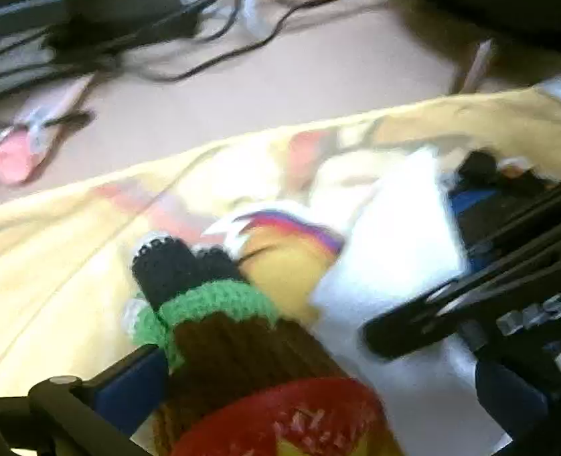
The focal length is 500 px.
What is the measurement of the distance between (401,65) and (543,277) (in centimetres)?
33.5

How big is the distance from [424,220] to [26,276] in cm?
19.4

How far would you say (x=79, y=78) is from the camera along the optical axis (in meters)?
0.34

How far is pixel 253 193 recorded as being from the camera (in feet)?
0.92

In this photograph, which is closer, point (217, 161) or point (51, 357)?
point (51, 357)

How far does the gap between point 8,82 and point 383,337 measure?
328 mm

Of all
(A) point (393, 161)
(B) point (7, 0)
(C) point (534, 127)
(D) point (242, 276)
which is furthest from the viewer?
(C) point (534, 127)

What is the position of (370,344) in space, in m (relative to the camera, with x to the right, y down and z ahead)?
(0.035, 0.046, 0.191)

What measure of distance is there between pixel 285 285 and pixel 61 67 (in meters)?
0.25

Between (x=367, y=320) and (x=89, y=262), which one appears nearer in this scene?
(x=367, y=320)

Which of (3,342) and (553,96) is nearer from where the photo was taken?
(3,342)

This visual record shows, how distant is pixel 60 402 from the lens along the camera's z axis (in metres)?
0.09

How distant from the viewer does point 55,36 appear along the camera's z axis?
35.3 cm

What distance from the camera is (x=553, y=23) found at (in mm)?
313

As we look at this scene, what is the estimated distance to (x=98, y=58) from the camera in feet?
1.17

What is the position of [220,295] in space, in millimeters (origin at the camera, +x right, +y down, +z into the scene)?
(-20, 23, 169)

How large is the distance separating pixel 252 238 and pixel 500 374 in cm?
16.6

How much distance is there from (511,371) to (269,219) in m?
0.18

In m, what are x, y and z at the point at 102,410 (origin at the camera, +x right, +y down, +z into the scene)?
(-0.040, 0.040, 0.102)

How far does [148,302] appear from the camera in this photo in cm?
18.1

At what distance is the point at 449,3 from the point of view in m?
0.35

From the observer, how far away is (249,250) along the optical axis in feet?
0.83

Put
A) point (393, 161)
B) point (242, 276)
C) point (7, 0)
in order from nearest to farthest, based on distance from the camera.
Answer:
point (242, 276) < point (7, 0) < point (393, 161)
